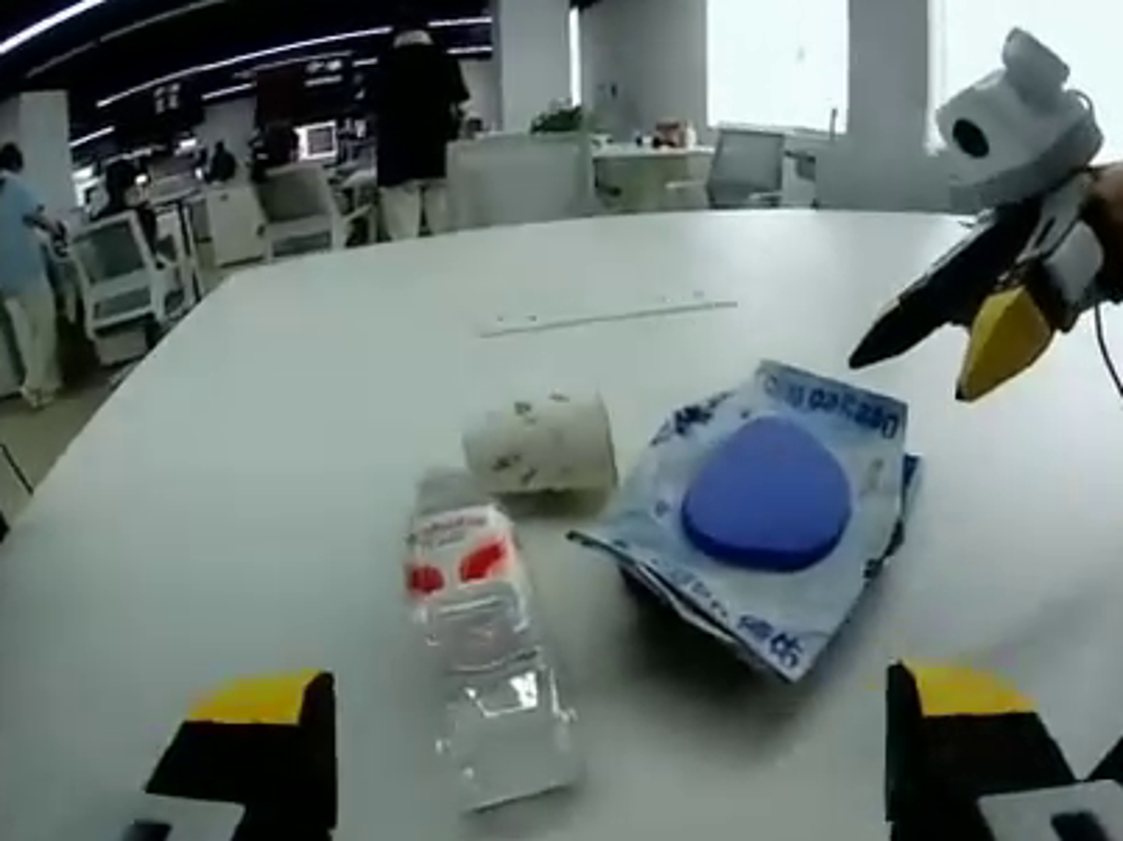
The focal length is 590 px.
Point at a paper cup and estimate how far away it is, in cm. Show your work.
Position in the image: (546, 442)
Edges: (464, 446), (609, 441)
Size in the image = √((609 − 464)² + (446 − 441)²) = 145 px
True size ≈ 7.9 cm
Distance from the camera = focal length × true size / size in the image = 590 × 7.9 / 145 = 32.1 cm
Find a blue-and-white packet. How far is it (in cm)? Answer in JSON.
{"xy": [775, 618], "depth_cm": 21.4}
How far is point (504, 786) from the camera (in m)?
0.180
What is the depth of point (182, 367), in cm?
55.4
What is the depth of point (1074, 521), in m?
0.294
